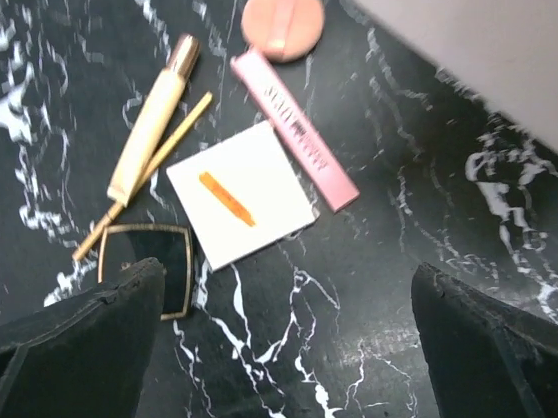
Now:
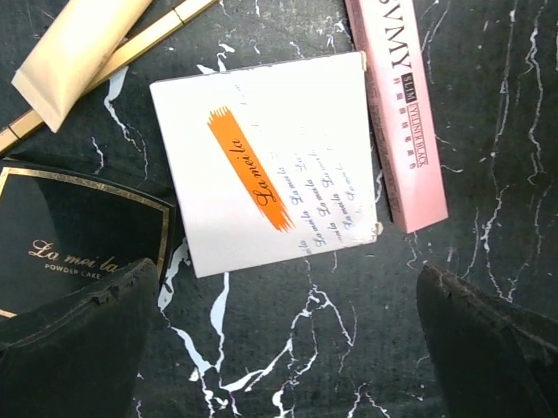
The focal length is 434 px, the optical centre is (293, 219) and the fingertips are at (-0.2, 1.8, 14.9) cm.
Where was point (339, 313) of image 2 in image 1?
[320, 285]
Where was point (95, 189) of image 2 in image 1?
[148, 229]
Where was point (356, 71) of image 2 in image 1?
[267, 130]
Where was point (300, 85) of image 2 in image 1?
[239, 146]
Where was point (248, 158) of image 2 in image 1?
[223, 192]
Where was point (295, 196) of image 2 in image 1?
[255, 205]
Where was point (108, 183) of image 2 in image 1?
[154, 224]
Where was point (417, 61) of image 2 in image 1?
[298, 114]
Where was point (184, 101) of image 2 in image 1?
[183, 172]
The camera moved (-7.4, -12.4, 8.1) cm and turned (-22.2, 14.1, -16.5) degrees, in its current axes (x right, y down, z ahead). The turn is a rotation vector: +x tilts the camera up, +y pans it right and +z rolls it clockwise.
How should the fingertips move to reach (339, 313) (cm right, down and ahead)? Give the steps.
Match in image 1: (320, 285)
Lens distortion: small
Without the rotation = (320, 285) rotated by (22.2, -14.1, 16.5) degrees = (216, 105)
Parallax in y = 105 - 313 = -208 px
Pixels from centre = 105 - 219 = -114 px
Depth = (focal length · move down - pixels from centre · move ahead) / parallax = (434 · (-12.4) - (-114) · 8.1) / (-208) = (-5381.6 - (-923.4)) / (-208) = -4458.2 / (-208) = 21.4 cm
Right of the camera = (x - centre x) · depth / focal length = (339 - 293) · 21.4 / 434 = 2.3 cm
Down from the camera = (y - centre y) · depth / focal length = (313 - 219) · 21.4 / 434 = 4.6 cm
Offset = (right, down, depth) - fingertips = (2.3, 4.6, 21.4) - (-0.2, 1.8, 14.9) = (2.5, 2.8, 6.5) cm
Is that point where the fingertips would close? no
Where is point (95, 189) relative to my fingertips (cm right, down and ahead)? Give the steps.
Match in image 1: (148, 229)
Lens distortion: small
Without the rotation = (148, 229) rotated by (22.2, -14.1, 16.5) degrees = (26, -27)
Parallax in y = -27 - 189 = -216 px
Pixels from centre = -27 - 219 = -246 px
Depth = (focal length · move down - pixels from centre · move ahead) / parallax = (434 · (-12.4) - (-246) · 8.1) / (-216) = (-5381.6 - (-1992.6)) / (-216) = -3389 / (-216) = 15.7 cm
Right of the camera = (x - centre x) · depth / focal length = (95 - 293) · 15.7 / 434 = -7.2 cm
Down from the camera = (y - centre y) · depth / focal length = (189 - 219) · 15.7 / 434 = -1.1 cm
Offset = (right, down, depth) - fingertips = (-7.2, -1.1, 15.7) - (-0.2, 1.8, 14.9) = (-7.0, -2.9, 0.8) cm
Is that point where the fingertips would close? no
